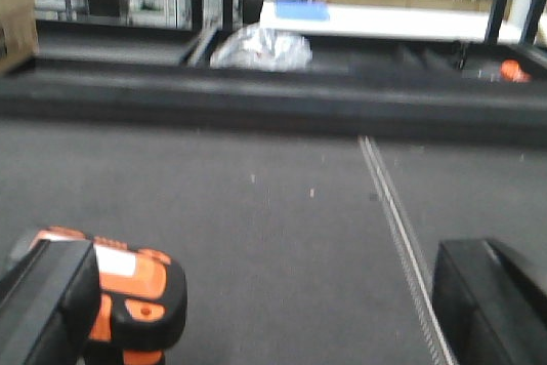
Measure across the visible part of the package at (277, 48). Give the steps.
Actual size ≈ 28.5 cm
Edge pixels: (223, 44), (310, 51)
Size in pixels = √((310 - 223)² + (51 - 44)²) = 87 px
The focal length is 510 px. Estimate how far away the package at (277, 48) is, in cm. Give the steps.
Distance = focal length × actual size / size in pixels = 510 × 28.5 / 87 = 167.1 cm
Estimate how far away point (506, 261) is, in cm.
9.8
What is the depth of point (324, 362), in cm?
46.4
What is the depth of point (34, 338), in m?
0.081
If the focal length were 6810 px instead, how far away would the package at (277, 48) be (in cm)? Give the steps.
Distance = focal length × actual size / size in pixels = 6810 × 28.5 / 87 = 2230.9 cm
